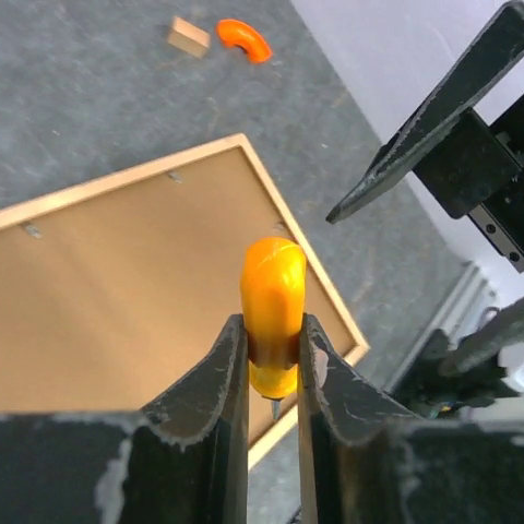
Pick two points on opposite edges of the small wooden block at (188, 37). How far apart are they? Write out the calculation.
True size ≈ 5.4 cm
Edges: (169, 28), (208, 48)
Size in the image = sqrt((208 - 169)^2 + (48 - 28)^2) = 44 px
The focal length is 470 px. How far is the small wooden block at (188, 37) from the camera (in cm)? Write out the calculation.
Depth = focal length * true size / size in the image = 470 * 5.4 / 44 = 57.7 cm
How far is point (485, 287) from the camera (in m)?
0.90
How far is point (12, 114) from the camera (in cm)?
47.0
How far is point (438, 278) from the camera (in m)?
0.82
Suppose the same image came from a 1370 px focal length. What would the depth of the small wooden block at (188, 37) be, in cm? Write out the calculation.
Depth = focal length * true size / size in the image = 1370 * 5.4 / 44 = 168.1 cm
